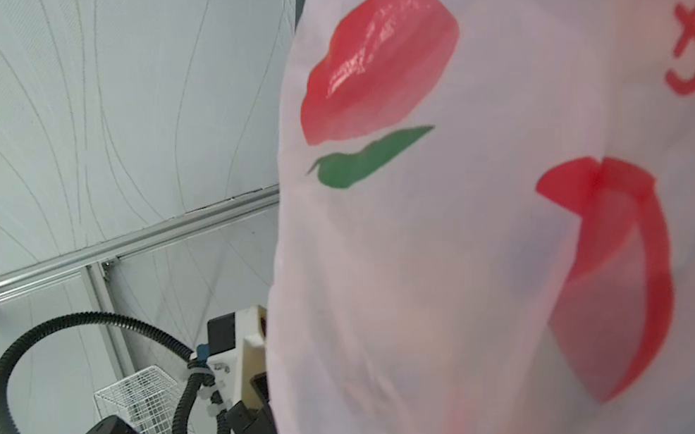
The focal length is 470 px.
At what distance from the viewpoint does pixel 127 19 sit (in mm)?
612

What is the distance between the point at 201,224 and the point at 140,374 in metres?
0.29

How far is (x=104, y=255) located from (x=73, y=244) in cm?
5.1

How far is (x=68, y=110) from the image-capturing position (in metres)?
0.67

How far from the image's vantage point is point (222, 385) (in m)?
0.35

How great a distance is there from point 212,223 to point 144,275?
0.15 metres

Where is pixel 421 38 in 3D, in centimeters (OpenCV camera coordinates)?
(2.5, -5.3, 15.8)

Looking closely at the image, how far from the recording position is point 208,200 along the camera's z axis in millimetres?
980

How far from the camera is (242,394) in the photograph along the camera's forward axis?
1.080 feet

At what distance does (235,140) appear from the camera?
0.88m

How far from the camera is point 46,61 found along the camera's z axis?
23.83 inches

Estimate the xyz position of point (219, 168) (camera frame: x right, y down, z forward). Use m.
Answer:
(-0.228, -0.077, 0.922)

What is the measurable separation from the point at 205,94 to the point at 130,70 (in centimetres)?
11.6

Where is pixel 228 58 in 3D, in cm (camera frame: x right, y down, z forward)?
(-16.3, -20.6, 72.8)

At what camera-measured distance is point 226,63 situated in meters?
0.73

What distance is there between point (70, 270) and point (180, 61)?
445mm

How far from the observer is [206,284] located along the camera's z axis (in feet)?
3.10

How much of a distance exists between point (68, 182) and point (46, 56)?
22.1 cm
